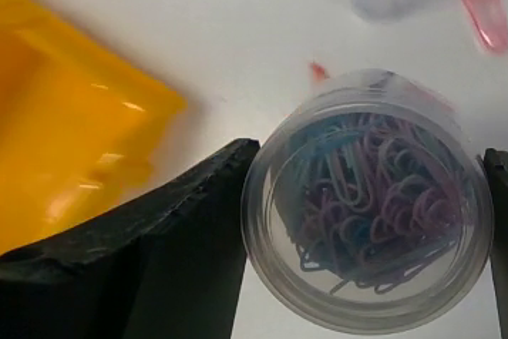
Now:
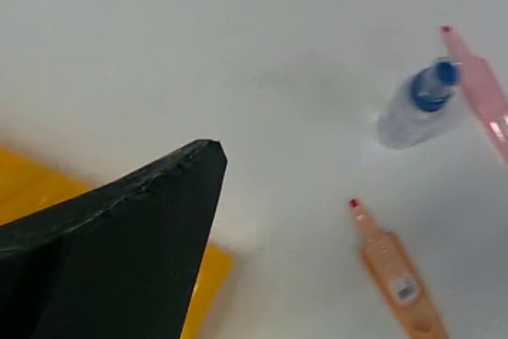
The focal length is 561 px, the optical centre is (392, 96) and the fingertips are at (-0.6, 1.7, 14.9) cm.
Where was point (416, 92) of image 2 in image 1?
out of view
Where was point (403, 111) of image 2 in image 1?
out of view
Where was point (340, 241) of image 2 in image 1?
[301, 101]
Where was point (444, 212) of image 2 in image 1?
[408, 89]
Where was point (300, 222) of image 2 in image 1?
[263, 79]
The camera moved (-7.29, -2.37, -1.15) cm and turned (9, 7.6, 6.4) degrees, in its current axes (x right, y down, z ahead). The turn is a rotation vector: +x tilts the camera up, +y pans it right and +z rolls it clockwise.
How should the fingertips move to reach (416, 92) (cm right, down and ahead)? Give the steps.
Same point in image 1: out of view, so can't triangulate
Depth ≈ 31.2 cm
Right of the camera = (x - centre x) * depth / focal length = (416 - 392) * 31.2 / 561 = 1.3 cm
Down from the camera = (y - centre y) * depth / focal length = (92 - 96) * 31.2 / 561 = -0.2 cm
From the fingertips = (right, down, depth) - fingertips = (1.3, -0.2, 31.2) - (-0.6, 1.7, 14.9) = (1.9, -1.9, 16.3) cm
Between the fingers? no
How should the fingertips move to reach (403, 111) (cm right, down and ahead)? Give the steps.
Same point in image 1: out of view, so can't triangulate
Depth ≈ 34.1 cm
Right of the camera = (x - centre x) * depth / focal length = (403 - 392) * 34.1 / 561 = 0.7 cm
Down from the camera = (y - centre y) * depth / focal length = (111 - 96) * 34.1 / 561 = 0.9 cm
From the fingertips = (right, down, depth) - fingertips = (0.7, 0.9, 34.1) - (-0.6, 1.7, 14.9) = (1.3, -0.8, 19.2) cm
Between the fingers? no
